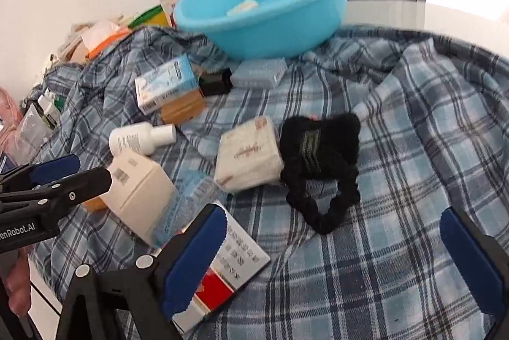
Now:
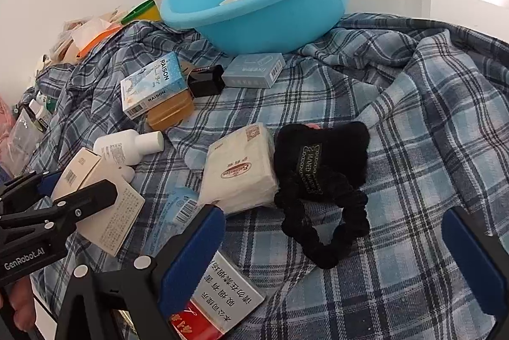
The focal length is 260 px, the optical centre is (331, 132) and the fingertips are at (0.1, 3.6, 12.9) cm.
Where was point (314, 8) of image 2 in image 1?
[314, 19]
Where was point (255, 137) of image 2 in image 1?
[263, 126]
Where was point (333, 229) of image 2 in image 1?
[330, 200]
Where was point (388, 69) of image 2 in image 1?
[378, 73]
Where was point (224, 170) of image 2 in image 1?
[236, 153]
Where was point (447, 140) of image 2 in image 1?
[428, 131]
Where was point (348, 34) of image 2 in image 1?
[344, 42]
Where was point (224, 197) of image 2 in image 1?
[237, 174]
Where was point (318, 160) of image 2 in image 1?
[318, 143]
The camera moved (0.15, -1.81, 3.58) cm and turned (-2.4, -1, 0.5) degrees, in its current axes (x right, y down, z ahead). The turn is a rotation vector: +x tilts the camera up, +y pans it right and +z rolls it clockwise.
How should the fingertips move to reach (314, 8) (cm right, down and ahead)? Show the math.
In image 1: (314, 19)
Lens distortion: too large to triangulate
Depth by eye ≈ 27.2 cm
Right of the camera ≈ -1.9 cm
Down from the camera ≈ -14.1 cm
From the fingertips = (right, down, depth) - fingertips = (-1.9, -14.1, 27.2) - (0.1, 3.6, 12.9) = (-2.0, -17.7, 14.3) cm
Would closing now pinch that exact spot? no
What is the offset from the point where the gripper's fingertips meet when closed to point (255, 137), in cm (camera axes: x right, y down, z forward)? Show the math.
In image 1: (263, 126)
Lens distortion: small
Without the rotation = (263, 126) rotated by (2.4, 1, -0.5) degrees = (268, 116)
Disparity in y = 116 - 137 = -21 px
Pixels from centre = 116 - 132 = -16 px
Depth = (focal length * move down - pixels from centre * move ahead) / disparity = (260 * (-1.81) - (-16) * 3.58) / (-21) = (-470.6 - (-57.28)) / (-21) = -413.32 / (-21) = 19.7 cm
Right of the camera = (x - centre x) * depth / focal length = (255 - 331) * 19.7 / 260 = -5.8 cm
Down from the camera = (y - centre y) * depth / focal length = (137 - 132) * 19.7 / 260 = 0.4 cm
From the fingertips = (right, down, depth) - fingertips = (-5.8, 0.4, 19.7) - (0.1, 3.6, 12.9) = (-5.9, -3.2, 6.8) cm
Would closing now pinch that exact spot? no
